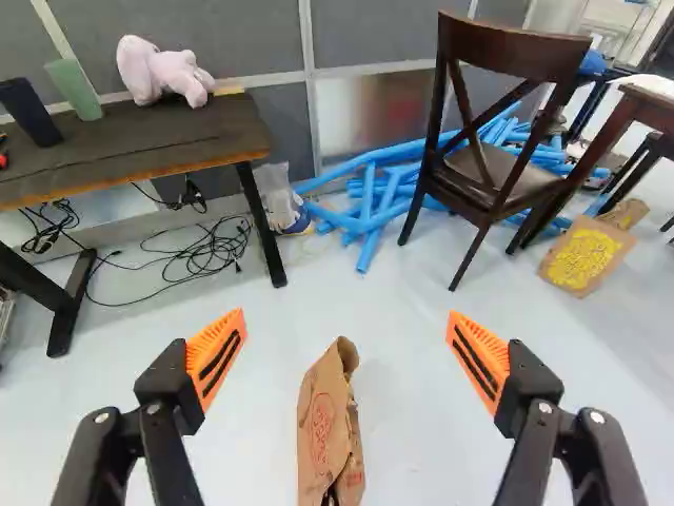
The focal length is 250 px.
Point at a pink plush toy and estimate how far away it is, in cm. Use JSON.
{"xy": [151, 71], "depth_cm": 85.2}
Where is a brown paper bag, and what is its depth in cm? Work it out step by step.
Pixel: (591, 250)
Edges: (561, 287), (608, 225)
Apparent size = sqrt((608 - 561)^2 + (287 - 225)^2) = 78 px
True size: about 33.0 cm
Distance from the camera = focal length * true size / apparent size = 250 * 33.0 / 78 = 105.8 cm
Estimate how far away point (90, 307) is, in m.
1.099
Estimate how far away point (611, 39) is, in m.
3.447
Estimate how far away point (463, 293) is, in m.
1.176
